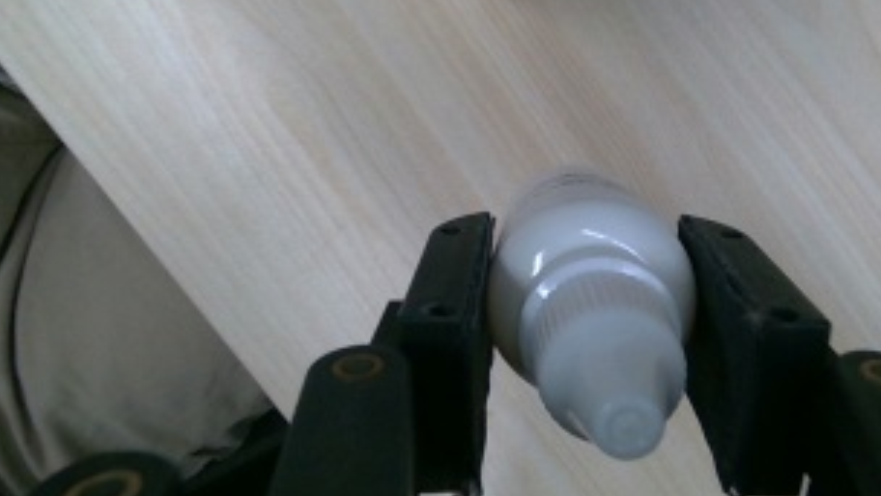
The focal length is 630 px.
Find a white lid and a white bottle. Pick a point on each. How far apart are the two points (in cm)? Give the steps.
White lid: pixel (604, 352), depth ≈ 7.2 cm
White bottle: pixel (592, 288), depth ≈ 7.9 cm
Gap in the image plane ≈ 0.6 cm
Depth gap = 7.9 - 7.2 = 0.7 cm
Distance = sqrt(gap in the image plane^2 + depth gap^2) = sqrt(0.6^2 + 0.7^2) = 0.9 cm
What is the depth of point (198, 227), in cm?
22.1
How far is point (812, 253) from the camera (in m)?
0.23
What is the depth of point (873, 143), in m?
0.23
